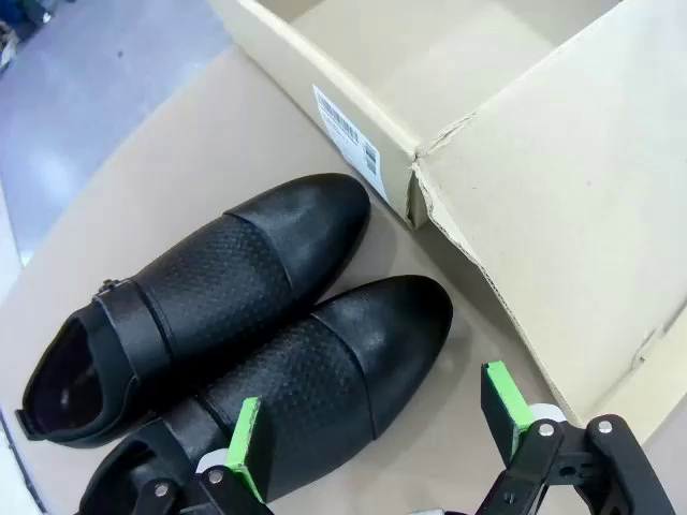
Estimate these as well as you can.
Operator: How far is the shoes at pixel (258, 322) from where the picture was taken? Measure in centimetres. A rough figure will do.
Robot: around 21 cm
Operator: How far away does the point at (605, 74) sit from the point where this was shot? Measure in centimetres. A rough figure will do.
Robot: around 14 cm
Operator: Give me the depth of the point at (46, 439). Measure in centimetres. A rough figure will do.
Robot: around 18 cm
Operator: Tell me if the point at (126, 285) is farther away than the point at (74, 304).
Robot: nope
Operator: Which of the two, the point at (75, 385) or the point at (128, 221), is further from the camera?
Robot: the point at (128, 221)
